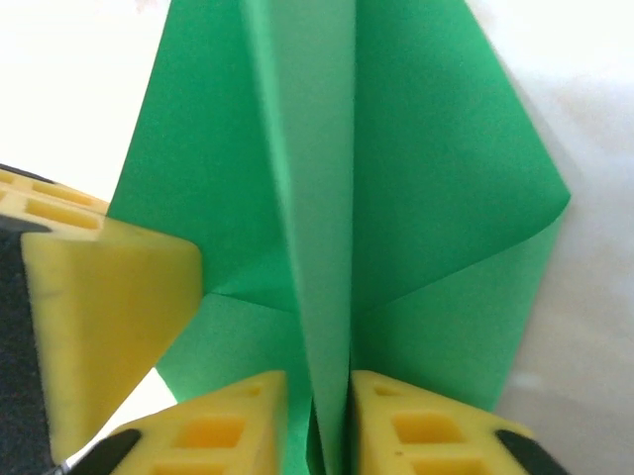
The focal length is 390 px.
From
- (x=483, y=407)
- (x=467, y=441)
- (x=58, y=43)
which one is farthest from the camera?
(x=58, y=43)

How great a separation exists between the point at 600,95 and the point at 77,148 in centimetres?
20.2

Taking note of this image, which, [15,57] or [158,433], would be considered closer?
[158,433]

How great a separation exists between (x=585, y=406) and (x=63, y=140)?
0.229 m

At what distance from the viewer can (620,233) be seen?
0.068 meters

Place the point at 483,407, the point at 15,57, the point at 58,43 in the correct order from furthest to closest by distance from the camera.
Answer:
1. the point at 15,57
2. the point at 58,43
3. the point at 483,407

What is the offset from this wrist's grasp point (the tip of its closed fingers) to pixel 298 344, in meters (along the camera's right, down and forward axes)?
(-0.005, -0.009, 0.006)

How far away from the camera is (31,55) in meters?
0.207

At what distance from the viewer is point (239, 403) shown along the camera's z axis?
0.073 meters

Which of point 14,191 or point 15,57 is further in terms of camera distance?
point 15,57

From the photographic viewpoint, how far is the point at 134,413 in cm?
17.3

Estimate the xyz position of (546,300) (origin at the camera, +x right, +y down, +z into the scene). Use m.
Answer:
(0.045, 0.011, 0.075)

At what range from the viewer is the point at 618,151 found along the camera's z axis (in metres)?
0.067

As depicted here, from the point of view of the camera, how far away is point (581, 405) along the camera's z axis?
0.073 meters

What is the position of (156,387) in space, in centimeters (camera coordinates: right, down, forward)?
(-6.7, 6.0, 16.0)

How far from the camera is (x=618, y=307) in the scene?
2.70 inches

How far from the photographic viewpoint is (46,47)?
0.640 feet

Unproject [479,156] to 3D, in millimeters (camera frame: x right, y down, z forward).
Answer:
(32, -17, 78)

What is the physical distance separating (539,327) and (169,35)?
0.331 ft

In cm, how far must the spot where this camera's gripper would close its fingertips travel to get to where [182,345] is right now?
4.2

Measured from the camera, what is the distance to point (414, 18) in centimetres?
7.8

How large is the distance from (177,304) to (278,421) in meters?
0.036

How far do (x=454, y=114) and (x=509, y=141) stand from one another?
12 millimetres

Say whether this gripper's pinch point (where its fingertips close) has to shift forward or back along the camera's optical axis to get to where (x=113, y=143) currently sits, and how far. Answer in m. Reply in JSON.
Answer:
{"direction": "forward", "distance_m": 0.071}

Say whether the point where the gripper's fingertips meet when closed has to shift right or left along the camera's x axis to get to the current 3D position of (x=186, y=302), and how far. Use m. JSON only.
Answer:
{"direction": "left", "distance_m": 0.032}
